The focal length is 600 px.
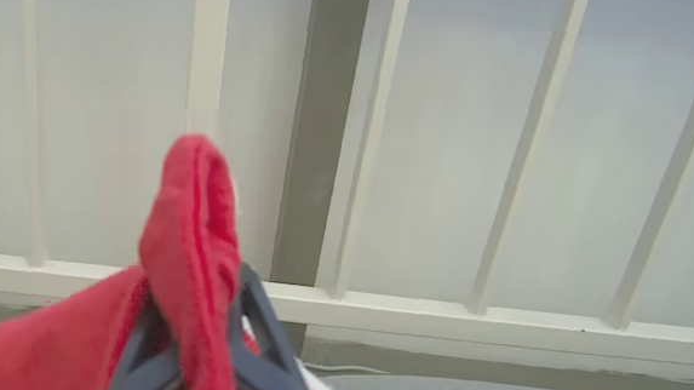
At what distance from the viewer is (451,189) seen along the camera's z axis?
107.4cm

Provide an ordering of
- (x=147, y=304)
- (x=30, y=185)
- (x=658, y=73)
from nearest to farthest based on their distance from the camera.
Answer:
(x=147, y=304) → (x=30, y=185) → (x=658, y=73)

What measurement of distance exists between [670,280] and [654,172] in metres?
0.176

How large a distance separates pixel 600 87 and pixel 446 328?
468 mm

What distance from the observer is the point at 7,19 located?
0.823m

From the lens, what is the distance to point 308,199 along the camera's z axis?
3.168 feet

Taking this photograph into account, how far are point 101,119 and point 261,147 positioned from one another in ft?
0.891

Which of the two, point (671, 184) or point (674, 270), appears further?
point (674, 270)

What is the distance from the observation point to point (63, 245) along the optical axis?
966 millimetres

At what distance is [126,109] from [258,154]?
9.19 inches

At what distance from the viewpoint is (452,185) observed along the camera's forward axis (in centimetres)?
107.3

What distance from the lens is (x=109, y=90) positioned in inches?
35.87

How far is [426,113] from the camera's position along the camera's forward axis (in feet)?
3.359

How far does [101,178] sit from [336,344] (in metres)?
0.505

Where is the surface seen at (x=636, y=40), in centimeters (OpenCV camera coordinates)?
(41.8, -22.8, 103.2)

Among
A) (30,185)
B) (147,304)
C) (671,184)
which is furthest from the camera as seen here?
(671,184)

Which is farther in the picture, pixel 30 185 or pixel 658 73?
pixel 658 73

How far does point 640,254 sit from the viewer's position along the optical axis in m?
0.882

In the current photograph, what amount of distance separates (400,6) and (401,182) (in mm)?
389

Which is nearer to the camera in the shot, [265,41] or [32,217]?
[32,217]

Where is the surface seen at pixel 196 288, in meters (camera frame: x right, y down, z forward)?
(-0.020, 0.013, 0.079)

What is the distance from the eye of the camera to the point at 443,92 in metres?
1.018

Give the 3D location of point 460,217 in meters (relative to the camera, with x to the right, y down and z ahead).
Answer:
(0.185, 0.041, 1.094)
